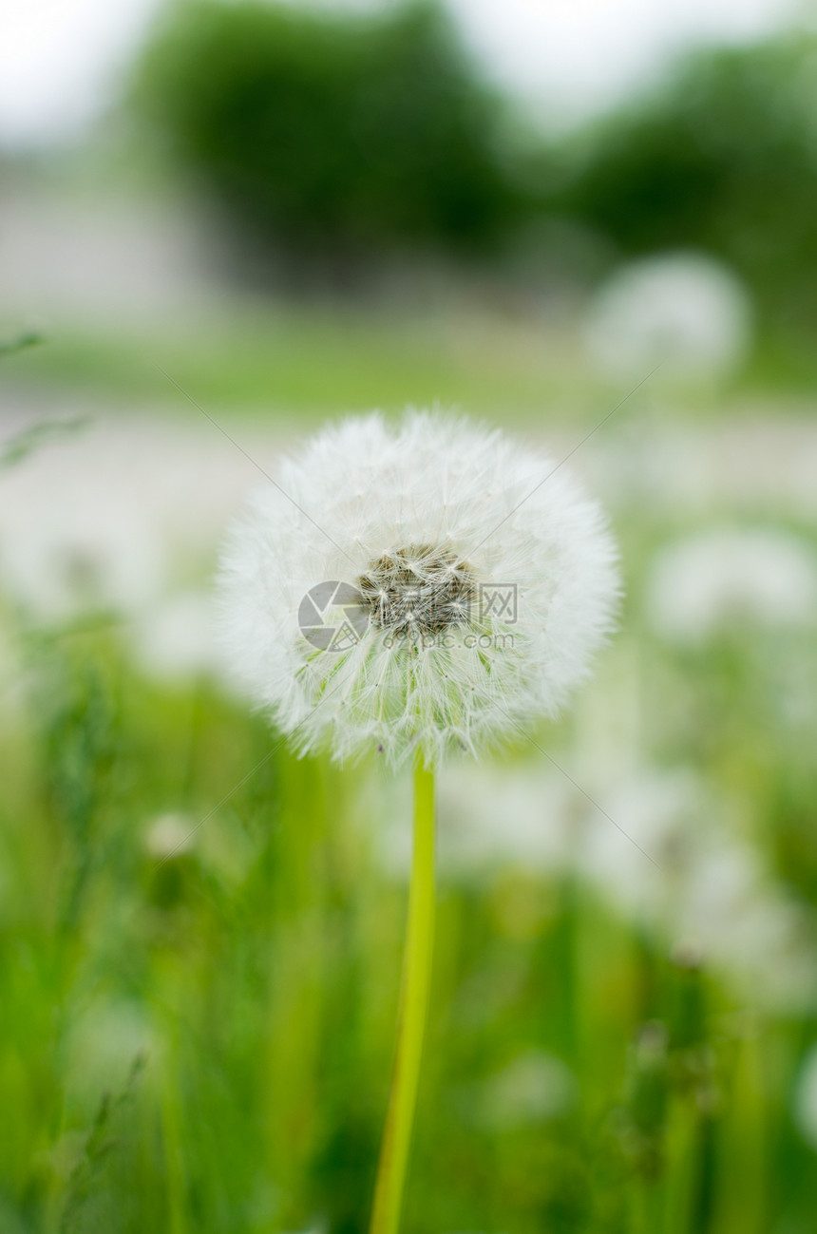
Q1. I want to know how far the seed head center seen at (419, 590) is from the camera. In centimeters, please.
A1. Close to 18.6 cm.

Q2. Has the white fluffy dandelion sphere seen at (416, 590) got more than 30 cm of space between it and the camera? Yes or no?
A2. No

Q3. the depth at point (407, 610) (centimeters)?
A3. Around 18.5 cm.

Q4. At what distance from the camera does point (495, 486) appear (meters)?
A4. Roughly 0.191 m.

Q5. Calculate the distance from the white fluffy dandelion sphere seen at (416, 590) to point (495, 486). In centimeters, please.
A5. Just about 1.7 cm.

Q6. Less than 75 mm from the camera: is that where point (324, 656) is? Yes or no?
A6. No

